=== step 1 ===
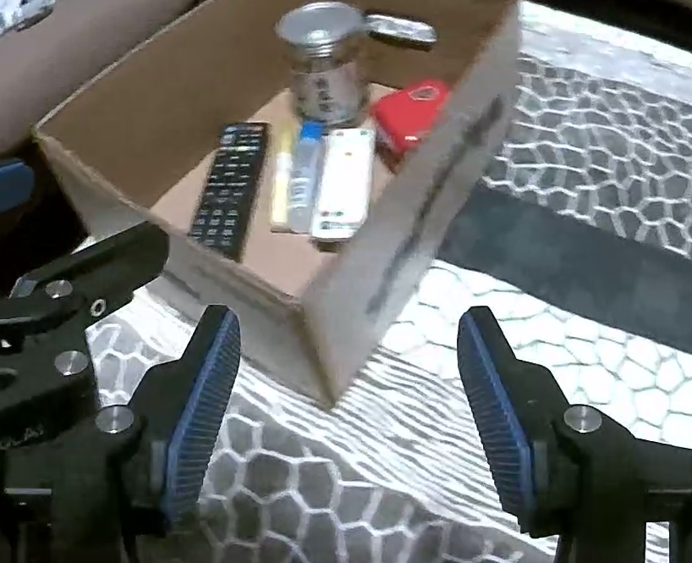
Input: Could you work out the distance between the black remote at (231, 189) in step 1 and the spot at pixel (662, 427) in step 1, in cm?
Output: 42.2 cm
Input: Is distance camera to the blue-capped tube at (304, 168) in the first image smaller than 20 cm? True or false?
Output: false
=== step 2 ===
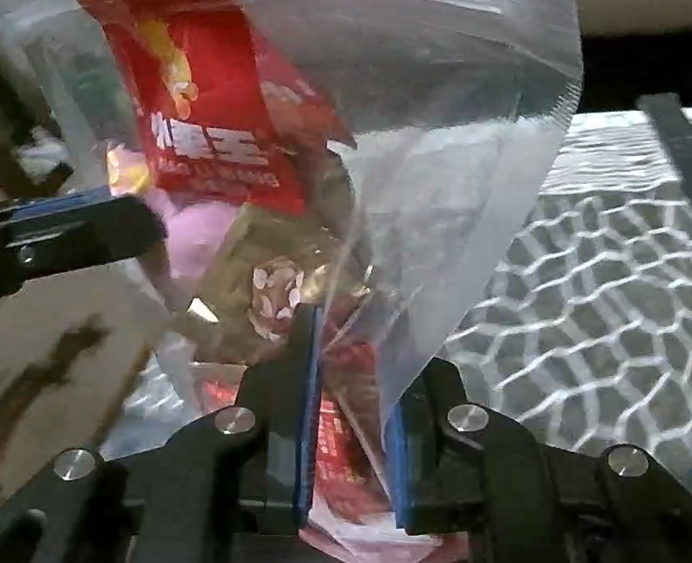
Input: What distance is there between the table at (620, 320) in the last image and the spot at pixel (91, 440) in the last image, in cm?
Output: 39.9 cm
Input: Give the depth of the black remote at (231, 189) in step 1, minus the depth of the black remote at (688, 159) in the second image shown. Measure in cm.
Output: 10.0 cm
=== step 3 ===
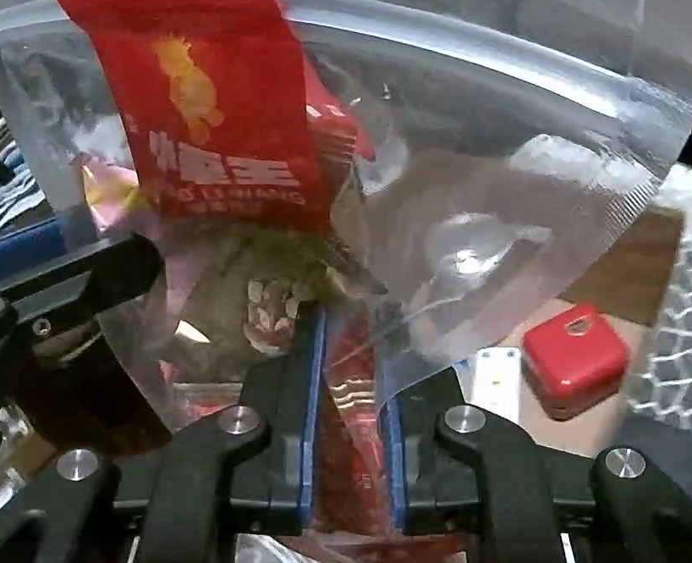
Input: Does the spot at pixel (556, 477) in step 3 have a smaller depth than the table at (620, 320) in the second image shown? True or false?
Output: true
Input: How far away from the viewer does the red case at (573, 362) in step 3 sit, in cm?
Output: 41.3 cm
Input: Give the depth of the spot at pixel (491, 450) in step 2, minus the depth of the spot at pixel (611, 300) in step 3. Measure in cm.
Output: -40.7 cm
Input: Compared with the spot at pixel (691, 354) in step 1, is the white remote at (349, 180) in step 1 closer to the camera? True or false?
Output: false
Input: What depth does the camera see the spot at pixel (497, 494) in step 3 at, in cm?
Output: 6.8 cm
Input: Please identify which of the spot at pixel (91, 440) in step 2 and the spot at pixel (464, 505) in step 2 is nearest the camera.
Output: the spot at pixel (464, 505) in step 2
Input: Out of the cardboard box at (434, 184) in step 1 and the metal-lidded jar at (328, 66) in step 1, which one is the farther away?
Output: the metal-lidded jar
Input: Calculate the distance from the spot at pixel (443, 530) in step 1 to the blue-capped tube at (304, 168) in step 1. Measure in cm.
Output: 33.3 cm
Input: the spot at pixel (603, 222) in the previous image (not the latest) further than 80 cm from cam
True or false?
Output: false
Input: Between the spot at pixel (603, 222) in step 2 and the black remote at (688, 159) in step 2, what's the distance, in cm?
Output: 10.5 cm
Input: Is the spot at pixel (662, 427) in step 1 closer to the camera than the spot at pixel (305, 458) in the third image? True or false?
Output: false
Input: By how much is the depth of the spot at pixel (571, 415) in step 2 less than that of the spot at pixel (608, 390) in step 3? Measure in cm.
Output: 12.8 cm
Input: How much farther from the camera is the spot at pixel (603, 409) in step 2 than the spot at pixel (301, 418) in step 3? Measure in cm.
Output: 20.6 cm
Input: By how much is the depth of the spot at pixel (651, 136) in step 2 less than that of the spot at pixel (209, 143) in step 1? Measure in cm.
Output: 10.3 cm
